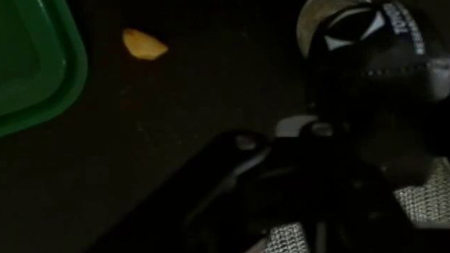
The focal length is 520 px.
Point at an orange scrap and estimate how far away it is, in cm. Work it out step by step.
Location: (145, 44)
Opposite edges: (122, 38), (162, 55)
Size in pixels = √((162 − 122)² + (55 − 38)²) = 43 px
Real size ≈ 1.5 cm
Depth = focal length × real size / size in pixels = 520 × 1.5 / 43 = 18.1 cm
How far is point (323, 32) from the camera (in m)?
0.154
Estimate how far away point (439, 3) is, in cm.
21.0
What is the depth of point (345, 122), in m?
0.136
